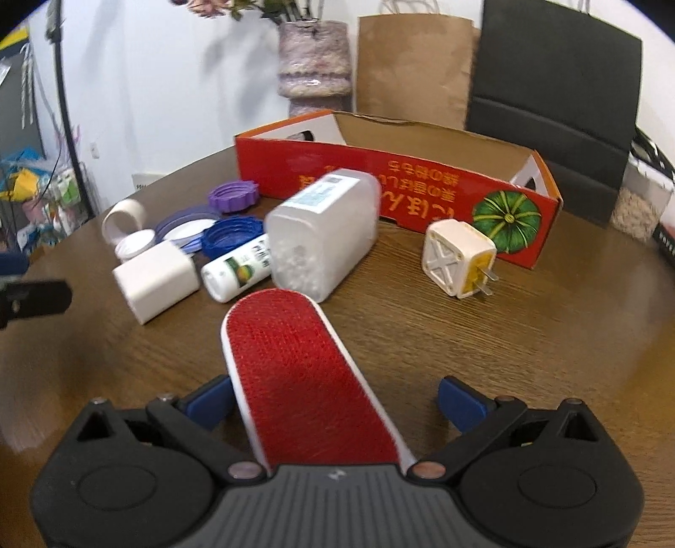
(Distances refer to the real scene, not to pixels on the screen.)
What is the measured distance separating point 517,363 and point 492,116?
1.203 feet

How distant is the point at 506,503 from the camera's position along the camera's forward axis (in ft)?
0.136

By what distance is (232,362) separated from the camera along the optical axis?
4.79 inches

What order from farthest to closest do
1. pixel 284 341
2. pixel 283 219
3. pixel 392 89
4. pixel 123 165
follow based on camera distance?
pixel 123 165 > pixel 392 89 > pixel 283 219 > pixel 284 341

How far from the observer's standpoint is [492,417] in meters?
0.075

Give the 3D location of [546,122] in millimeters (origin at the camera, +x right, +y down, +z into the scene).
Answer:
(288, -255, 309)

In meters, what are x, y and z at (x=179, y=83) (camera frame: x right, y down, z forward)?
(-0.461, -0.637, 0.644)

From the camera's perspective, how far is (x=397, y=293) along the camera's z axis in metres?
0.214

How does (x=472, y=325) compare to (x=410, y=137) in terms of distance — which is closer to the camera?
(x=472, y=325)

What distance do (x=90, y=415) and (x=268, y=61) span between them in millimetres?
740

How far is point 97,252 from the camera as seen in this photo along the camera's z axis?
262 millimetres

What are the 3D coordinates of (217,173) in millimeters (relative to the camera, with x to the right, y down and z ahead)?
(-182, -196, 412)

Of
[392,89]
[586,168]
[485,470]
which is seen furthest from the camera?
[392,89]

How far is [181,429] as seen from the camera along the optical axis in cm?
6.7

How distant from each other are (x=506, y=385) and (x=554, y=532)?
5.50 inches

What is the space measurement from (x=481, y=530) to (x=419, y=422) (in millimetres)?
109

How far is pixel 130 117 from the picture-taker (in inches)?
31.60

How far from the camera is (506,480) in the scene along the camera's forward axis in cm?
4.8

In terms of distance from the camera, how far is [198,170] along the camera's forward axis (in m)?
0.431

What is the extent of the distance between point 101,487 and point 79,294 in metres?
0.260

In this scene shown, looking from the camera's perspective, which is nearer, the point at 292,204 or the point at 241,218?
the point at 292,204

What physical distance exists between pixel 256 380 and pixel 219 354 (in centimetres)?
6.7

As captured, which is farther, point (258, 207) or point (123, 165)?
point (123, 165)
